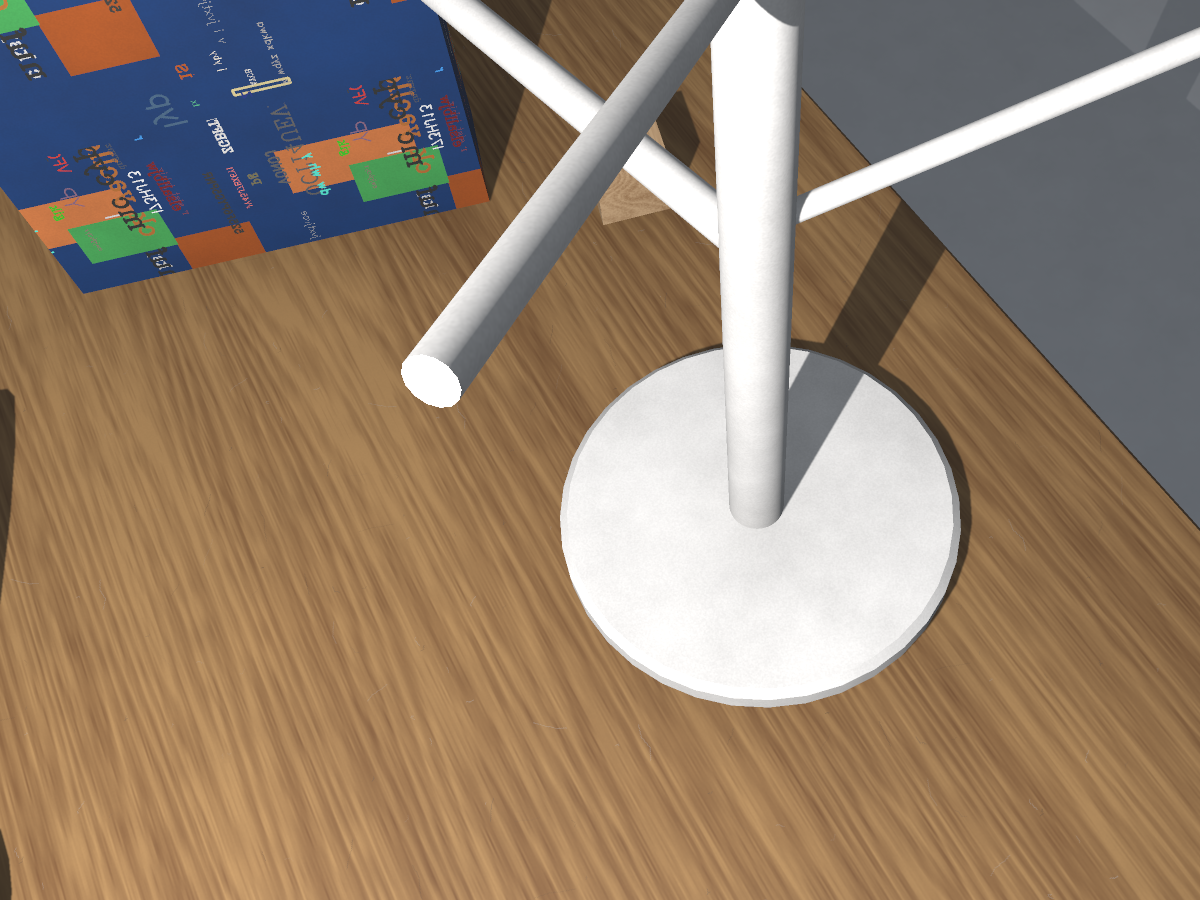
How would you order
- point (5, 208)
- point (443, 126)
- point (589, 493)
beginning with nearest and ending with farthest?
point (589, 493) → point (443, 126) → point (5, 208)

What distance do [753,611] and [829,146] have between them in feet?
0.762

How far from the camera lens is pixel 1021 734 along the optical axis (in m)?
0.417

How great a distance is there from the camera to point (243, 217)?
0.538 m

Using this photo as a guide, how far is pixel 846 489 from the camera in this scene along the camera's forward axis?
0.454 metres

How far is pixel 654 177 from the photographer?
340mm

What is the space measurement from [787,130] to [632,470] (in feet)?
0.679

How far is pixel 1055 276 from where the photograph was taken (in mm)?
1534

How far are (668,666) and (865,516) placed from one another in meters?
0.091

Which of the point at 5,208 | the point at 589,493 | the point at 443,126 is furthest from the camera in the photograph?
the point at 5,208

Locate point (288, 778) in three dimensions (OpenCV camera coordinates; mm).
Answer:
(-110, 116, 438)

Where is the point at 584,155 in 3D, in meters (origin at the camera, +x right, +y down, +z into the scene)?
(-0.002, -0.042, 0.179)

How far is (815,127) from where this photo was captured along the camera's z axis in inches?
22.11

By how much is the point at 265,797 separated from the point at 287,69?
10.68 inches

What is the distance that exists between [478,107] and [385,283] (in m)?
0.108

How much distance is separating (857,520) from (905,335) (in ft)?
0.310

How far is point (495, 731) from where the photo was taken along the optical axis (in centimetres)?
43.8

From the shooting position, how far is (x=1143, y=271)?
1.524 metres

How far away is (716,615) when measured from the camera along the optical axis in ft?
1.429

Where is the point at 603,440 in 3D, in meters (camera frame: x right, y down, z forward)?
(0.001, -0.004, 0.476)

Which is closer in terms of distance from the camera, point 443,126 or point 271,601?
point 271,601

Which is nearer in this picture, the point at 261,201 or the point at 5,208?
the point at 261,201
